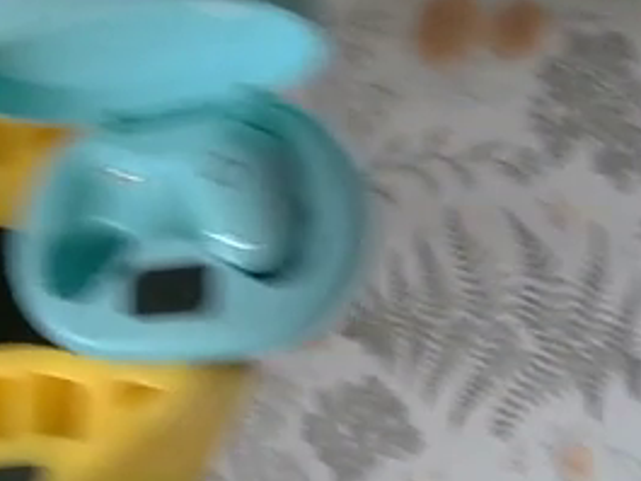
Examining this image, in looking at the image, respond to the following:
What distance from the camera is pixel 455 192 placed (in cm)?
46.2

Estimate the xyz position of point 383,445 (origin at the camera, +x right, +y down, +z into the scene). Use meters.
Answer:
(0.028, 0.098, 0.471)

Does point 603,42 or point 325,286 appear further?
point 603,42

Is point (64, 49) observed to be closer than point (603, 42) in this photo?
Yes

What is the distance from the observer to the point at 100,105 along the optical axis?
0.128 meters

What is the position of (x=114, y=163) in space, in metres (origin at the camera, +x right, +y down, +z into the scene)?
(-0.029, -0.011, 0.130)

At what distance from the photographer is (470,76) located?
46.4 cm

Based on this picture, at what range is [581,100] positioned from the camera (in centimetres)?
42.3

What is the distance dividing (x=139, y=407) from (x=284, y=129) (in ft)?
0.143

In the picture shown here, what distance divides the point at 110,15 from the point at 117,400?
0.055 meters

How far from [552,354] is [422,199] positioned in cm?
10.0

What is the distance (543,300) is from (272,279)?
321 millimetres

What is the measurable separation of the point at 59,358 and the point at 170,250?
0.026 meters

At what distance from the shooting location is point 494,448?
16.93 inches

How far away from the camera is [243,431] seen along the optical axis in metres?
0.539

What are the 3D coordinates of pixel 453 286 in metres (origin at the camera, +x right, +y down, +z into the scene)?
(0.059, 0.021, 0.455)

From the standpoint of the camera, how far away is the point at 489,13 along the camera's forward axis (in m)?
0.461

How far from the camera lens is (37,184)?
135 mm

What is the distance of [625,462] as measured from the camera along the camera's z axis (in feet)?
1.283

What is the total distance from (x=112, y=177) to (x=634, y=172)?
31.3 cm
